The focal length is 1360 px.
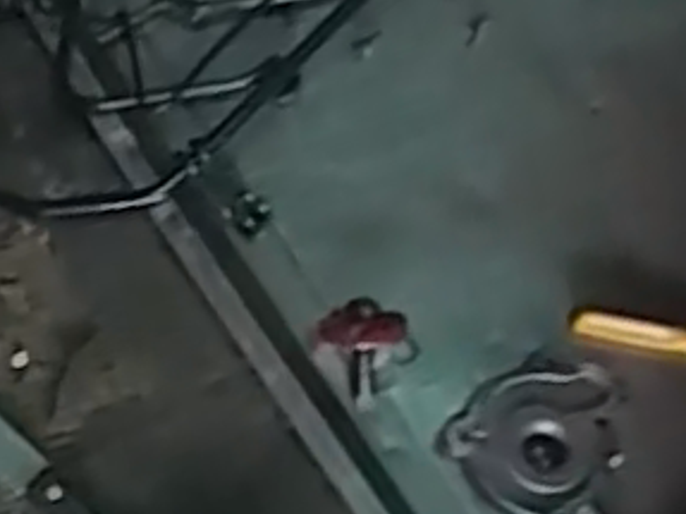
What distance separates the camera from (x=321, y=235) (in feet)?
2.10

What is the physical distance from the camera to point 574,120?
2.201 ft

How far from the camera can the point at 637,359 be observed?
63.3 centimetres

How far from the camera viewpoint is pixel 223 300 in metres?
0.64

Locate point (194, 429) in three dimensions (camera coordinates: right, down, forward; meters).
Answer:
(-0.068, 0.079, 0.617)

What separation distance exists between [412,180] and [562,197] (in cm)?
7.4

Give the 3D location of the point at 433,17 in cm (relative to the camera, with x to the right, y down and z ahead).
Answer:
(4.5, -11.8, 67.7)

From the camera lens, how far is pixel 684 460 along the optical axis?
0.62 metres

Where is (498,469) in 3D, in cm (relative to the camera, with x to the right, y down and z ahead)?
(6.9, 9.5, 60.4)

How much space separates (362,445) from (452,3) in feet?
0.74

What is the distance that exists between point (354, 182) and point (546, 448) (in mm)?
154

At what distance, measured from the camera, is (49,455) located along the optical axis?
2.000 ft

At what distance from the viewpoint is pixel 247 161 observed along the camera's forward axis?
2.094 feet

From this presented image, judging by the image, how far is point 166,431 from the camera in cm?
61.5

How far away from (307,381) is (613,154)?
0.19 metres

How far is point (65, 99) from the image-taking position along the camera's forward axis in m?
0.65

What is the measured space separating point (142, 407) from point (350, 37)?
0.678 ft

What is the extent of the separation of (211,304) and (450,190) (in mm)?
128
